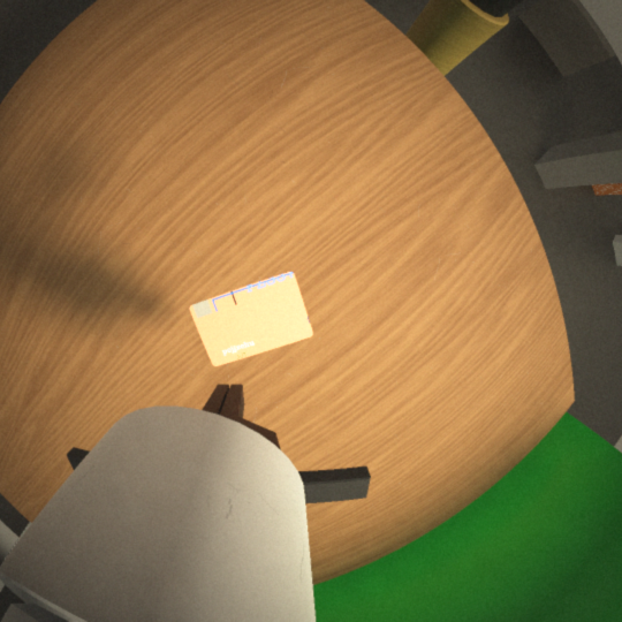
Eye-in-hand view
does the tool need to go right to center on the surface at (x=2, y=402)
No

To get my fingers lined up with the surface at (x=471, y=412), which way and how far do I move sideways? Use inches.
9.1 to the right

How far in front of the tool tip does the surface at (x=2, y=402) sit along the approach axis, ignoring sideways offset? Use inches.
3.3

